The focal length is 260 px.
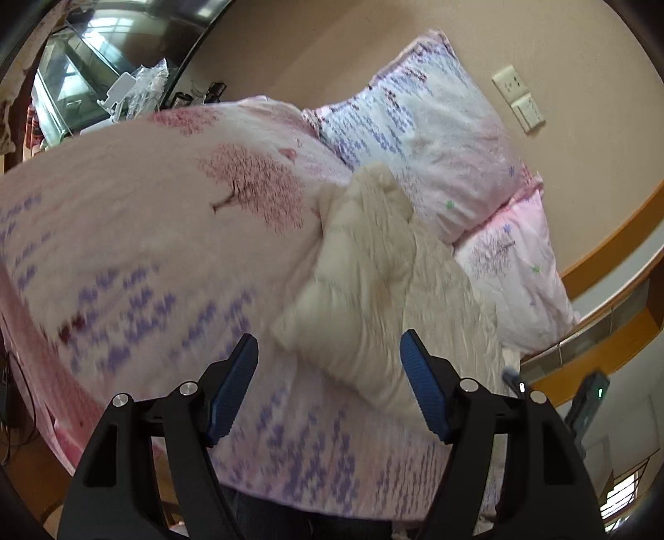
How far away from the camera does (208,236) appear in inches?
6.10

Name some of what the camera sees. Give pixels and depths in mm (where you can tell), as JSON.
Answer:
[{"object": "pink floral bedspread", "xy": [145, 216], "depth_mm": 124}, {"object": "wall socket plate", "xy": [519, 98]}, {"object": "jacket", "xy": [369, 283]}]

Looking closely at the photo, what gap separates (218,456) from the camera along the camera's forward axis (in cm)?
9.0

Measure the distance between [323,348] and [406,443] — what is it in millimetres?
141

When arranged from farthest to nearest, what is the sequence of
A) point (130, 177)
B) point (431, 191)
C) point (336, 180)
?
point (431, 191) → point (336, 180) → point (130, 177)

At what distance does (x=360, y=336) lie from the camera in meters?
0.145

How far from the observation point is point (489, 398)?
63 millimetres

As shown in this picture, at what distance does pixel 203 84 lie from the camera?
499mm

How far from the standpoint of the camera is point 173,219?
13.9 centimetres

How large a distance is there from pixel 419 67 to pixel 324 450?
2.028 feet

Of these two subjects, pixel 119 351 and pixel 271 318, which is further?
pixel 271 318

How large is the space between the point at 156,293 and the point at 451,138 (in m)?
0.526

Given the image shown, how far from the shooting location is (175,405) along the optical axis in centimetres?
6.0

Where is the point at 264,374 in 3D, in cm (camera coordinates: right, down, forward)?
(-3.8, 5.9, 13.5)

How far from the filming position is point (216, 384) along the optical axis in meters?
0.073

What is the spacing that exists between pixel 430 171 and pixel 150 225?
46.7cm

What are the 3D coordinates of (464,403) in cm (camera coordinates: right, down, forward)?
(4.2, 4.2, 6.5)

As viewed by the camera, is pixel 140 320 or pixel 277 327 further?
pixel 277 327
